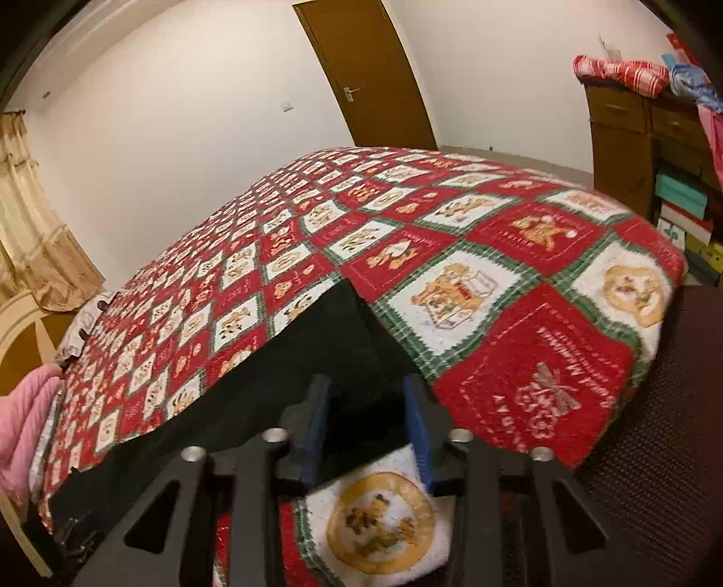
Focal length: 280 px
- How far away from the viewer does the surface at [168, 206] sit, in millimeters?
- I'd estimate 1832 mm.
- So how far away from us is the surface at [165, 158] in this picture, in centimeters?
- 161.2 cm from the camera.
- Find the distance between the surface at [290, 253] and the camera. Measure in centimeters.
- The camera is 45.2 cm from the surface at [290, 253].
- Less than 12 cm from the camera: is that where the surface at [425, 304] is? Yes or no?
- no
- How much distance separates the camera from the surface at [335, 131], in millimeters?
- It's 2150 mm away.
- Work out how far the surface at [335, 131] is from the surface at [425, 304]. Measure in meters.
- That's roughly 2.575 m.
